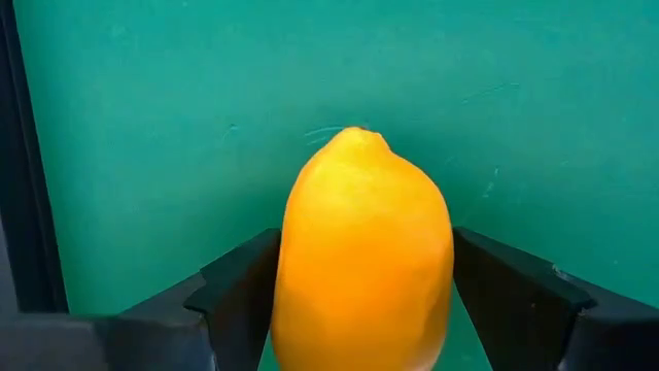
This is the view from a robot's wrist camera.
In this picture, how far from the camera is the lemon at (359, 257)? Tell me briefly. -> The lemon at (359, 257) is at a depth of 79 mm.
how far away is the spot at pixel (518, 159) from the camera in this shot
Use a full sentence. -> Seen from the camera, the spot at pixel (518, 159) lies at a depth of 115 mm.
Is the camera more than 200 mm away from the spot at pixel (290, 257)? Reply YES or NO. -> NO
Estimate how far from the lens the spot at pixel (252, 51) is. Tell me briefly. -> The depth of the spot at pixel (252, 51) is 116 mm.
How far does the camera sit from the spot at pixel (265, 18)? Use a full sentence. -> The photo places the spot at pixel (265, 18) at a depth of 115 mm.
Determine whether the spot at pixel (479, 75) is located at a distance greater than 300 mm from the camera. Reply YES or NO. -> NO
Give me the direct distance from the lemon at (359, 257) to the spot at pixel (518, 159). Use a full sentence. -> The distance of the lemon at (359, 257) from the spot at pixel (518, 159) is about 73 mm.
